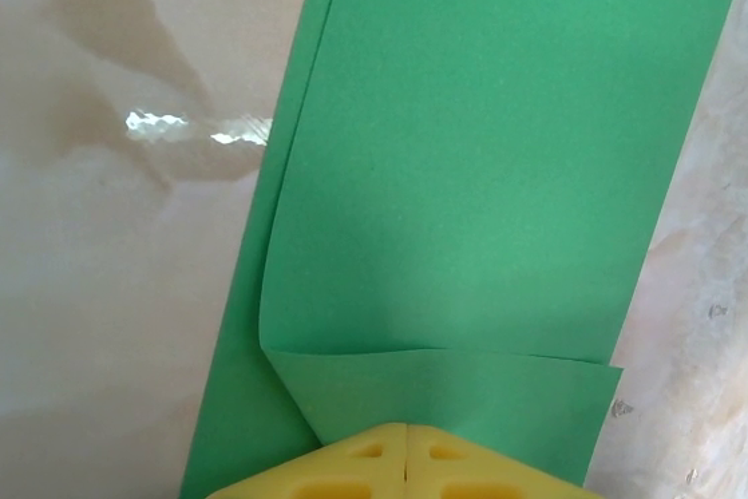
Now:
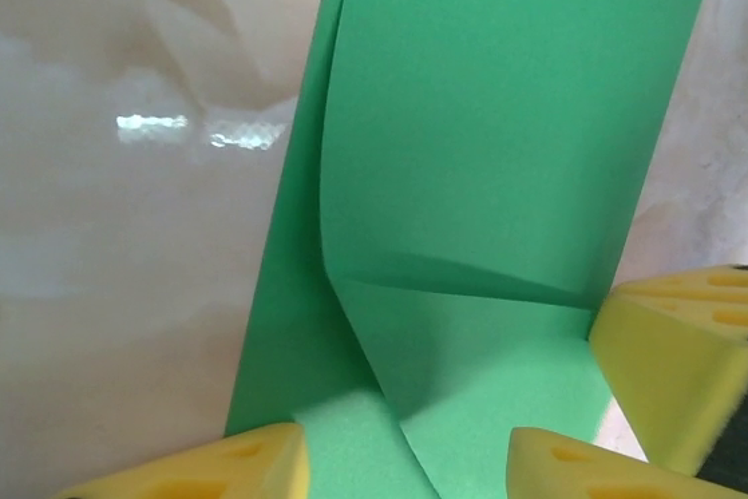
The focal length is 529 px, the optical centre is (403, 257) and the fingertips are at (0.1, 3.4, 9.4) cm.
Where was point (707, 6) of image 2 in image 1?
[729, 20]
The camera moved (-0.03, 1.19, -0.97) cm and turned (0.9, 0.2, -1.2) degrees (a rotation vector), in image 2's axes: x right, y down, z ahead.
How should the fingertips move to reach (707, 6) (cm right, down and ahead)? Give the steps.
Match in image 1: (729, 20)
Lens distortion: small
Without the rotation = (729, 20) rotated by (-0.9, -0.2, 1.2) degrees = (729, 37)
Disparity in y = 37 − 6 = 31 px
Pixels from centre = 37 − 257 = -220 px
Depth = (focal length × move down − pixels from centre × move ahead) ÷ disparity = (529 × 1.19 − (-220) × (-0.97)) ÷ 31 = (629.51 − 213.4) ÷ 31 = 416.11 ÷ 31 = 13.4 cm
Right of the camera ≈ 7.8 cm
Down from the camera ≈ -6.5 cm
From the fingertips = (right, down, depth) − fingertips = (7.8, -6.5, 13.4) − (0.1, 3.4, 9.4) = (7.7, -9.9, 4.0) cm
Between the fingers? no
